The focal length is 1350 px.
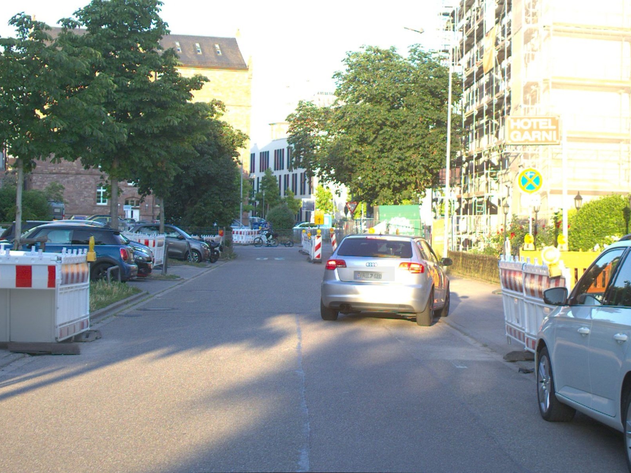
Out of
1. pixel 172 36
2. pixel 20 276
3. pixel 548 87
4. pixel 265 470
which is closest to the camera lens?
pixel 265 470

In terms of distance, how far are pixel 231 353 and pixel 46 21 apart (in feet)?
37.1

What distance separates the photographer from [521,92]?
54.6 m

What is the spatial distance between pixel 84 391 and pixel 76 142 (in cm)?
1356

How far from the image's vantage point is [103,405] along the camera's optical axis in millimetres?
10757

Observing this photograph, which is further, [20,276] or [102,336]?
[102,336]

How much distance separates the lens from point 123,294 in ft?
86.2

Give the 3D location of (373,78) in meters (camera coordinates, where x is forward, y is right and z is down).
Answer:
(67.42, 2.88, -7.82)

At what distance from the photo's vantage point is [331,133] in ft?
217

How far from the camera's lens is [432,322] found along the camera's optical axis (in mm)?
20730

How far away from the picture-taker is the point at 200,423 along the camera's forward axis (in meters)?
9.82

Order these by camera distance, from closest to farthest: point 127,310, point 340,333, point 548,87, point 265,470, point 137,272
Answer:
point 265,470 → point 340,333 → point 127,310 → point 137,272 → point 548,87

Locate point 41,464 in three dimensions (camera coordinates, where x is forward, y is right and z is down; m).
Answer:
(8.21, -1.67, 1.38)

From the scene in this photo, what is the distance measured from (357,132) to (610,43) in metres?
14.9

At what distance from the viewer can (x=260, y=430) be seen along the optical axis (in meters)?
9.57

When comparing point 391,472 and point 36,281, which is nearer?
point 391,472

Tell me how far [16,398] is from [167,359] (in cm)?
365

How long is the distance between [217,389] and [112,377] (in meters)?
1.50

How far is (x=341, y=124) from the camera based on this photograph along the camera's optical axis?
66369 mm

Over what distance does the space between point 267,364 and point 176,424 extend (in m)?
4.29

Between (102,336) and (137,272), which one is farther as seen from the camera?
(137,272)

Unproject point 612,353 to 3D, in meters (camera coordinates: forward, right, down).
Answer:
(8.73, 1.91, 0.75)

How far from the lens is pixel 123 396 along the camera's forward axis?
11493mm
